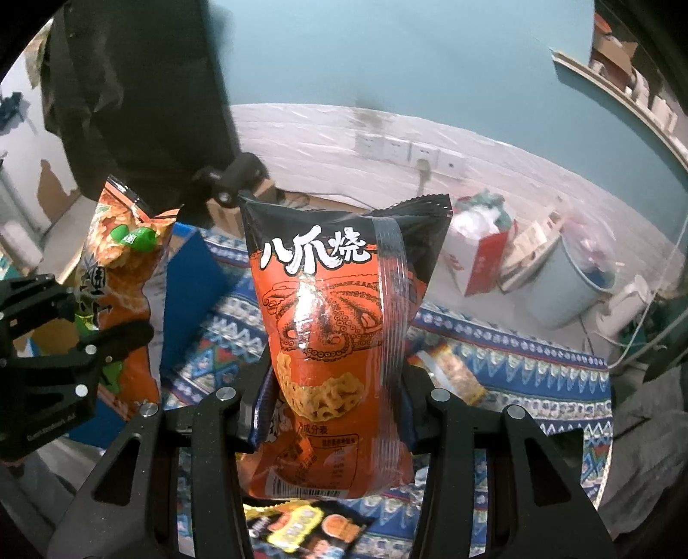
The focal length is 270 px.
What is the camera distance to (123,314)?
117 mm

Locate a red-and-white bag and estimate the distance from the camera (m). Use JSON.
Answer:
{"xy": [477, 254], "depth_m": 0.599}

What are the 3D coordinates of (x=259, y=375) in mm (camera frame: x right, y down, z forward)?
(-26, 34, 87)

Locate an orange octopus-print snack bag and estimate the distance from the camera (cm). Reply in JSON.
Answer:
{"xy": [340, 327], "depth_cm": 8.2}

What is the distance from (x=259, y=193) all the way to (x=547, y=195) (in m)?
0.994

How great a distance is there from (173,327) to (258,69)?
32.57 inches

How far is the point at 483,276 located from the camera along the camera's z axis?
0.676 metres

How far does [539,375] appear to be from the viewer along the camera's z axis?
9.91 inches

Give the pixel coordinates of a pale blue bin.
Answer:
[568,280]

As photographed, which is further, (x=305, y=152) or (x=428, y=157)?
(x=305, y=152)

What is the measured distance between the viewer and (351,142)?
764mm

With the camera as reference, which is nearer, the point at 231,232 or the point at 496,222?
the point at 496,222

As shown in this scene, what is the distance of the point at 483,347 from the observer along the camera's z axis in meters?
0.285

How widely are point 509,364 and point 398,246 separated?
294mm

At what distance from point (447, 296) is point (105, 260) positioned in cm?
82.4

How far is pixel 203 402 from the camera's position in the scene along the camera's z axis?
0.070m

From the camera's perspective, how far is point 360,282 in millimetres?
85

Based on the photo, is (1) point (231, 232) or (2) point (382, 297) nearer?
(2) point (382, 297)

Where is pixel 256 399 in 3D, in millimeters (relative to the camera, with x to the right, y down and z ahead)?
(-24, 38, 75)

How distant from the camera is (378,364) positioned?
8.4 centimetres

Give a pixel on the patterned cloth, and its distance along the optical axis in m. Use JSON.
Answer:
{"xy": [538, 361], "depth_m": 0.258}
